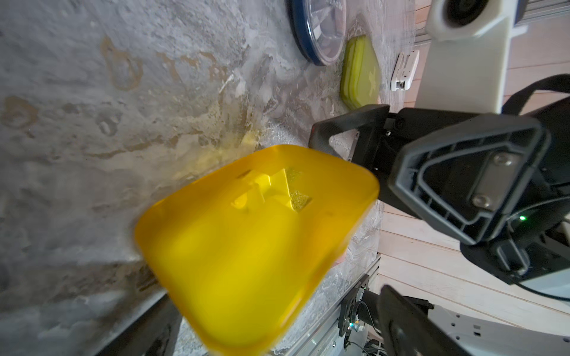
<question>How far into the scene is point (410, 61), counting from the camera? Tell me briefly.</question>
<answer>The camera sees point (410, 61) at a depth of 44.7cm.</answer>
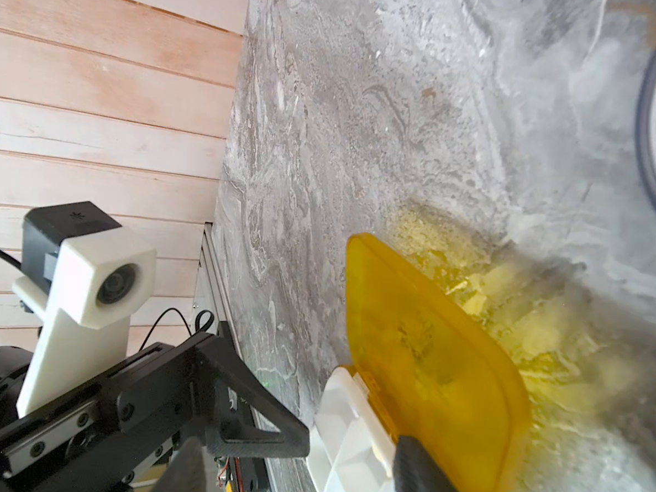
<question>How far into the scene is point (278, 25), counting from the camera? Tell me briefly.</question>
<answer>The camera sees point (278, 25) at a depth of 33.9cm.</answer>
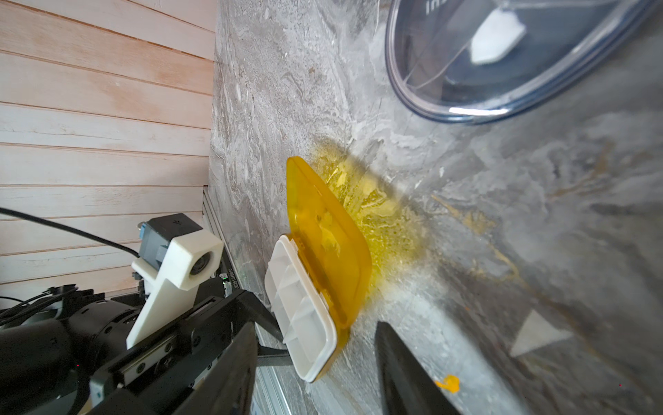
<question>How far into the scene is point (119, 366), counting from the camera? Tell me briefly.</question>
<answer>The camera sees point (119, 366) at a depth of 14.2cm.</answer>
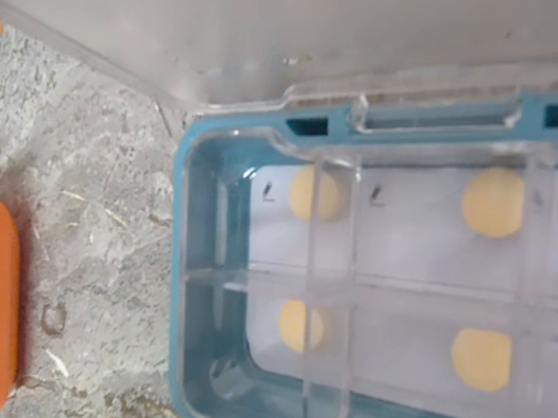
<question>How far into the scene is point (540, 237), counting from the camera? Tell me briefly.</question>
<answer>The camera sees point (540, 237) at a depth of 9.7cm.</answer>
